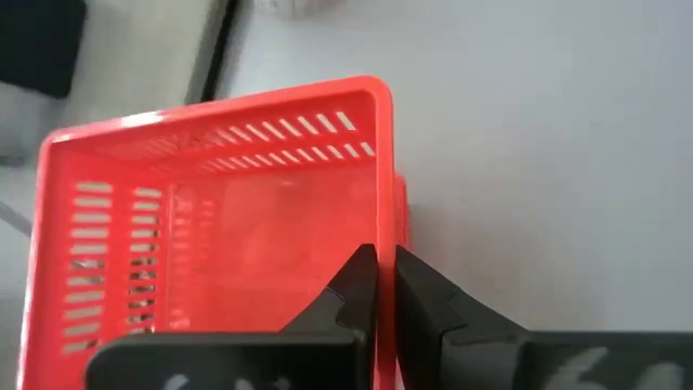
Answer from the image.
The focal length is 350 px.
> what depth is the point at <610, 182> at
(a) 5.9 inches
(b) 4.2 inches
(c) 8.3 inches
c
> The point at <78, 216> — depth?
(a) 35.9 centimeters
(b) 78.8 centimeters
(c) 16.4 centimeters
c
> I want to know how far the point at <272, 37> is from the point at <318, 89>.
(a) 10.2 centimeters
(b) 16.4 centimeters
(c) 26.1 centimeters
c
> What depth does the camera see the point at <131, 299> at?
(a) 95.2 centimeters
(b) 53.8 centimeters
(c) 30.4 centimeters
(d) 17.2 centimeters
d
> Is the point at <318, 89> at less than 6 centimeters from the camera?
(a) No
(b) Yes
a
